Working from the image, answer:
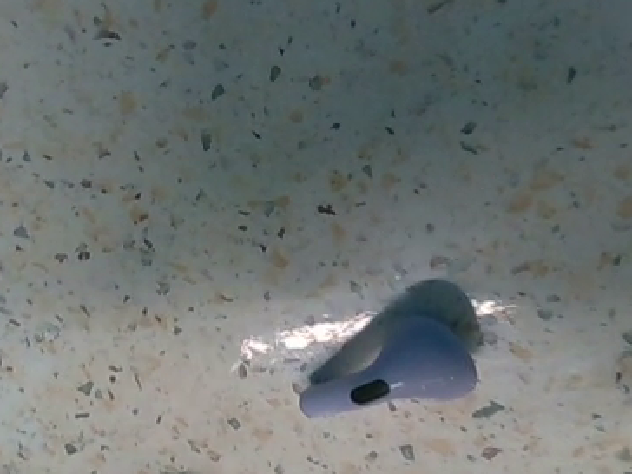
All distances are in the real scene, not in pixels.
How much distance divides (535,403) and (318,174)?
5.4cm

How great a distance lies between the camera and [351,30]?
0.100m

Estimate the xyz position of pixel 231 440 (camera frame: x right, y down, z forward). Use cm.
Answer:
(-1.6, 4.0, 13.3)

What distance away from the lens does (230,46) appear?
106 millimetres

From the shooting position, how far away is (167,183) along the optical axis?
11.7 cm

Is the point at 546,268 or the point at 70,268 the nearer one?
the point at 546,268

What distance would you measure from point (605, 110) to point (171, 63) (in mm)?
66

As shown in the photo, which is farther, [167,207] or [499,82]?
[167,207]

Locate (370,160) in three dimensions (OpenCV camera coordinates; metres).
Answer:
(0.009, -0.012, 0.106)

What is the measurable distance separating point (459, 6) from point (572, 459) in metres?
0.078

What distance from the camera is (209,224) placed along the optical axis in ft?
0.385

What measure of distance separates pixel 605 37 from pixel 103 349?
10.3cm

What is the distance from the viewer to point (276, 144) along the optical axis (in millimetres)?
109

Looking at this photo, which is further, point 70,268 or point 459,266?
point 70,268

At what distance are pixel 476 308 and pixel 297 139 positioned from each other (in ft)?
0.130

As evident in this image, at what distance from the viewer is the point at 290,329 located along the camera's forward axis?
12.1 cm

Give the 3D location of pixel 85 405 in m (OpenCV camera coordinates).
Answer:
(-0.047, 0.034, 0.140)

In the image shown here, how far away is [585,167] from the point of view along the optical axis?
0.097 metres

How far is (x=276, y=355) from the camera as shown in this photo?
0.123 meters

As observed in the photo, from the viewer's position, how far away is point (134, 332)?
0.130 metres

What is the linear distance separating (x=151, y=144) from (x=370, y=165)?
0.120ft
